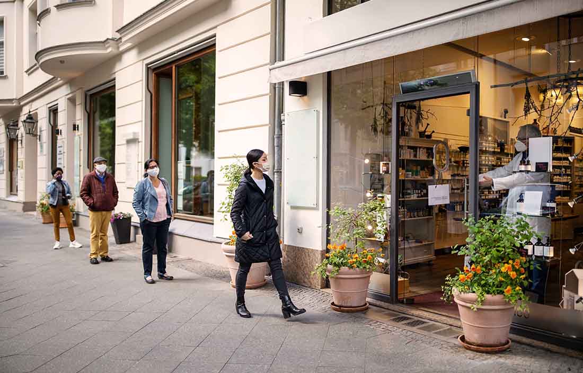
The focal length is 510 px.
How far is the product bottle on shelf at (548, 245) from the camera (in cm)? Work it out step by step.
Edges: (549, 236), (548, 257)
True span ~ 21.2 cm
Apparent span = sqrt((549 - 548)**2 + (257 - 236)**2) = 21 px
Depth = focal length * true span / apparent span = 510 * 21.2 / 21 = 514.9 cm
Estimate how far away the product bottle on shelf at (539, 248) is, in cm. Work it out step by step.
Edges: (538, 238), (537, 256)
True span ~ 18.9 cm
Apparent span = sqrt((538 - 537)**2 + (256 - 238)**2) = 18 px
Depth = focal length * true span / apparent span = 510 * 18.9 / 18 = 535.5 cm
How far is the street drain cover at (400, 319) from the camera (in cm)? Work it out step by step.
Edges: (390, 319), (411, 318)
True span ~ 23.1 cm
Apparent span = sqrt((411 - 390)**2 + (319 - 318)**2) = 21 px
Depth = focal length * true span / apparent span = 510 * 23.1 / 21 = 561.0 cm
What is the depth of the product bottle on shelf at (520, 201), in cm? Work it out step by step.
Edges: (521, 192), (518, 213)
True span ~ 23.2 cm
Apparent span = sqrt((521 - 518)**2 + (213 - 192)**2) = 21 px
Depth = focal length * true span / apparent span = 510 * 23.2 / 21 = 563.4 cm
